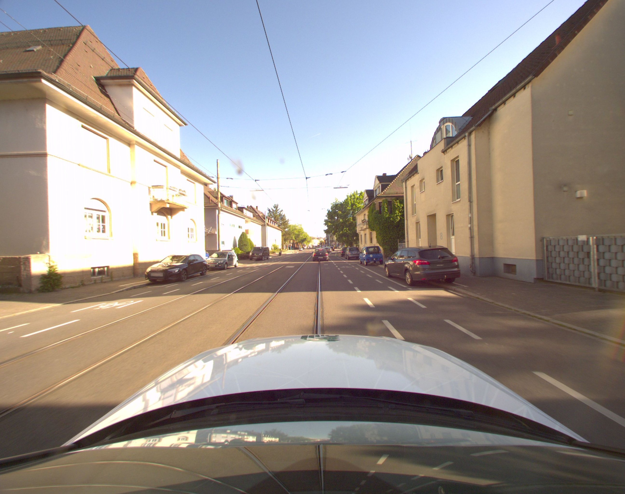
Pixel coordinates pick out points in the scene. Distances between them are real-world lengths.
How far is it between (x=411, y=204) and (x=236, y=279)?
1318 centimetres

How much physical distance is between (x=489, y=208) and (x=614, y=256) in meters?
4.45

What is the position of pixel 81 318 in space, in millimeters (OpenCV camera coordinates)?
(-5828, 1789, 5790)

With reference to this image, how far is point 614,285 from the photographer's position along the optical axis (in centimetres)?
622

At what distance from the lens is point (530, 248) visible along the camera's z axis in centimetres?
840

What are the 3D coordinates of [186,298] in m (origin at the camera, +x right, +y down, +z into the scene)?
(-4.23, 1.69, 7.61)

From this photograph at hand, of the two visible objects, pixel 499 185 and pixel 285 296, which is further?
pixel 499 185

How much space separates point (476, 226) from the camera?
10.3m

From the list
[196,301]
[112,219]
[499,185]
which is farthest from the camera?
[112,219]

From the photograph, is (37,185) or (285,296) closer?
(285,296)

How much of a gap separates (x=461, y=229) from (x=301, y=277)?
8.26 meters

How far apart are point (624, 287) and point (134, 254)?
66.7 feet

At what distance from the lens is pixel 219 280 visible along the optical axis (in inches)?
464

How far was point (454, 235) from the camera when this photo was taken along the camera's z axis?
12.0m

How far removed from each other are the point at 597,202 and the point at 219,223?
1273 inches

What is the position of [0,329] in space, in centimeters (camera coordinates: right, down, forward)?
(-721, 188, 533)

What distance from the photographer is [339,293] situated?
7.63 m

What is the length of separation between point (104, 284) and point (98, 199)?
4.40 metres

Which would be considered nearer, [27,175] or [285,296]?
[285,296]

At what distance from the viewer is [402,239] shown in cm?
2638

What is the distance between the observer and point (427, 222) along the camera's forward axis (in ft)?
49.1

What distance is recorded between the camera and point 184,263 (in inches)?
517

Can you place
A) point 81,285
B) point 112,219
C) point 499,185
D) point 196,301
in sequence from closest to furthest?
point 196,301 < point 499,185 < point 81,285 < point 112,219
